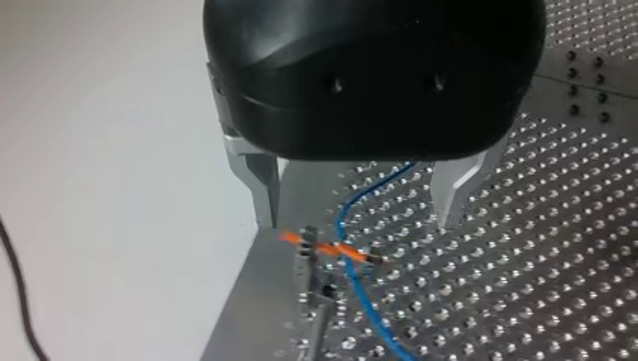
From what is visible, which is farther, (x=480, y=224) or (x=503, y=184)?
(x=503, y=184)

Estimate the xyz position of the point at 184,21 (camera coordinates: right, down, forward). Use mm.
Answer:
(-158, -196, 519)

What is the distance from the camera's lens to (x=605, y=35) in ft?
1.798

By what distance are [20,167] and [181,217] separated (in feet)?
0.484

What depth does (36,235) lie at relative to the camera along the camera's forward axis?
0.351 meters

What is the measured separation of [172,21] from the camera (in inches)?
20.33

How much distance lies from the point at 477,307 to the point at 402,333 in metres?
0.062

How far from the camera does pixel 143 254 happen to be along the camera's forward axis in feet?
1.141

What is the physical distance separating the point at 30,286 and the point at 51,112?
17.6 cm

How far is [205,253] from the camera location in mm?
352

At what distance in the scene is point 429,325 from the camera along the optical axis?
0.330 meters

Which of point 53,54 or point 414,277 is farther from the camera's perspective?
point 53,54

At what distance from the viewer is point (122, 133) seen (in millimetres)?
415

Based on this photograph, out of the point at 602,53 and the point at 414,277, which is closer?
the point at 414,277

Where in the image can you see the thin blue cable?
(361, 291)

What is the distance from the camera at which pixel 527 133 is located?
44.6 centimetres

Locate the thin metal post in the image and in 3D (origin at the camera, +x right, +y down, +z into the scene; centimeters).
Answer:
(312, 277), at (-0.5, 3.7, 20.1)

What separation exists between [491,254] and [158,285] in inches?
10.10

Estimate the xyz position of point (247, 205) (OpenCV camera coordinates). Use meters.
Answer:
(-0.064, 0.009, 0.379)
